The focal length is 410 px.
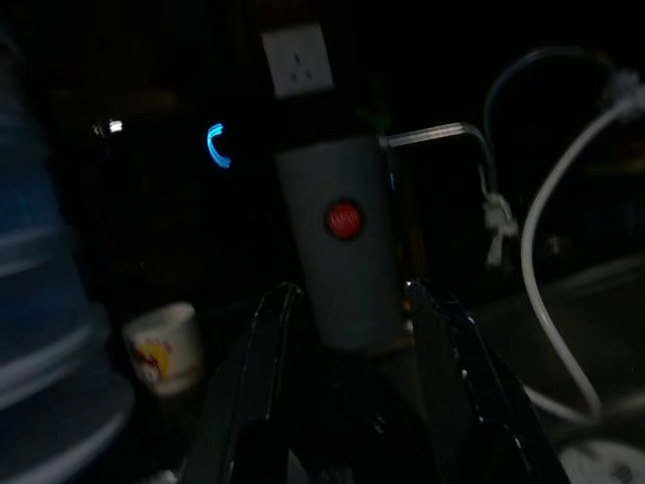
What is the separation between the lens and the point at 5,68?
42.8cm

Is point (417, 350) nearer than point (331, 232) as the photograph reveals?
Yes

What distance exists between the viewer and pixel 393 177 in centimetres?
53.7

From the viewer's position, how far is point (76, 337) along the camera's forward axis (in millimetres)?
378

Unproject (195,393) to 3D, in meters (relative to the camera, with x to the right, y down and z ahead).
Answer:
(-0.158, 0.184, 0.485)

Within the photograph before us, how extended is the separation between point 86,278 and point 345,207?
318mm

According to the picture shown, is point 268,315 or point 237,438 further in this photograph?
point 268,315

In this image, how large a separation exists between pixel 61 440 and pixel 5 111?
320 millimetres

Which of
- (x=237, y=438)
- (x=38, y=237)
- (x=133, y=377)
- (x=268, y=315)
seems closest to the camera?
(x=237, y=438)

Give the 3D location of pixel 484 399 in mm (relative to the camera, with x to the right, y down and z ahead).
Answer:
(26, 26, 67)

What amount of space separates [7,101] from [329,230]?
0.349m

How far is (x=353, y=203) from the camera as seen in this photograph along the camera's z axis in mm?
452

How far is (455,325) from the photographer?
0.262 feet

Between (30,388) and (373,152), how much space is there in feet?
1.278

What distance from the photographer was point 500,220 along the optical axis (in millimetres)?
576

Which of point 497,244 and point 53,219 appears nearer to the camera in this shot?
point 53,219

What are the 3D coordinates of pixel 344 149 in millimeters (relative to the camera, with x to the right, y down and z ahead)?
(18, -96, 441)

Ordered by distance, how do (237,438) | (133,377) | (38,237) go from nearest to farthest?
(237,438) → (38,237) → (133,377)

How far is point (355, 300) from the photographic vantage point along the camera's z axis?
481 mm

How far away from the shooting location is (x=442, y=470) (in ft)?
0.245

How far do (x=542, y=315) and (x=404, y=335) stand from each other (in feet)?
0.581

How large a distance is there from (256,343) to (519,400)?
0.047 metres

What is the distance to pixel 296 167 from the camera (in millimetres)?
440
